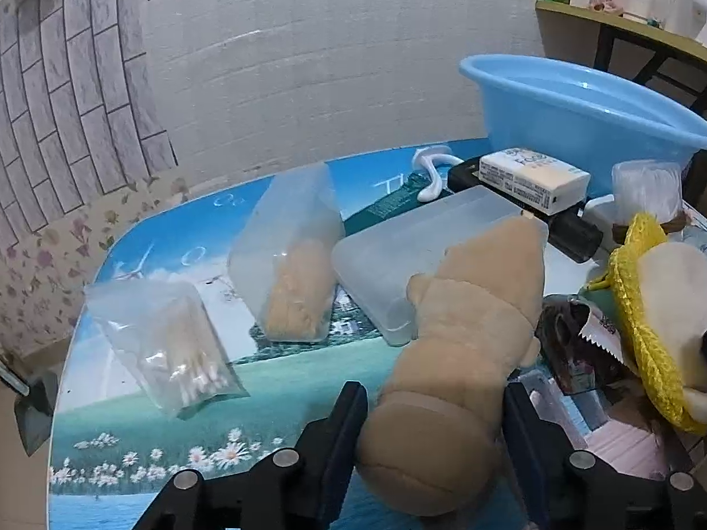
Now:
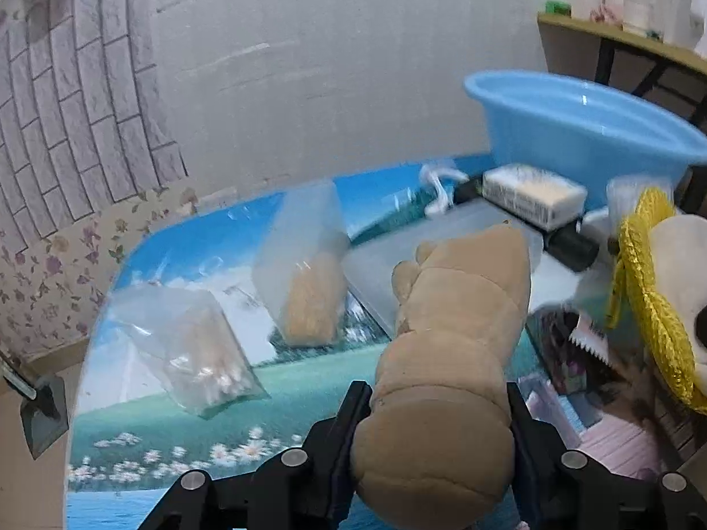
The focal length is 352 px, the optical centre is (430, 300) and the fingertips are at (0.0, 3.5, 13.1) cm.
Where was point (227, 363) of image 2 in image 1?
[204, 360]
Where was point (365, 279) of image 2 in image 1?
[357, 270]
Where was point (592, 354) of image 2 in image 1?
[604, 350]
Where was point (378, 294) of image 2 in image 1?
[370, 286]
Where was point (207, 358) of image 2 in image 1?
[184, 355]
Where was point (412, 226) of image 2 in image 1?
[404, 213]
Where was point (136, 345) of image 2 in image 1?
[110, 341]
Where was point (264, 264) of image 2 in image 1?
[248, 253]
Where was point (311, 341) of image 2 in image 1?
[294, 336]
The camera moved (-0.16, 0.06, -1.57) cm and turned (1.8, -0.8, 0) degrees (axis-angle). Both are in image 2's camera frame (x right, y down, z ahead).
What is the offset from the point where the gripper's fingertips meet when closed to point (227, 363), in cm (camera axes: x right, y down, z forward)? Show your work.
In image 1: (204, 360)
Lens distortion: too large to triangulate
Depth by eye ≈ 15.7 cm
Right of the camera ≈ -10.5 cm
Down from the camera ≈ 3.3 cm
From the fingertips = (right, down, depth) - fingertips = (-10.5, 3.3, 15.7) - (0.0, 3.5, 13.1) = (-10.5, -0.2, 2.6) cm
Between the fingers? no
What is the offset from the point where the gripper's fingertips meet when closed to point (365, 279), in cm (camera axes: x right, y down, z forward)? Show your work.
In image 1: (357, 270)
Lens distortion: small
Without the rotation = (357, 270) rotated by (-1.8, 0.8, 0) degrees = (362, 281)
Shift in x = 362 - 365 = -3 px, too small to triangulate
Depth by eye ≈ 18.5 cm
Right of the camera = (x - centre x) * depth / focal length = (365 - 430) * 18.5 / 352 = -3.4 cm
Down from the camera = (y - centre y) * depth / focal length = (279 - 300) * 18.5 / 352 = -1.1 cm
From the fingertips = (right, down, depth) - fingertips = (-3.4, -1.1, 18.5) - (0.0, 3.5, 13.1) = (-3.4, -4.6, 5.4) cm
Between the fingers? no
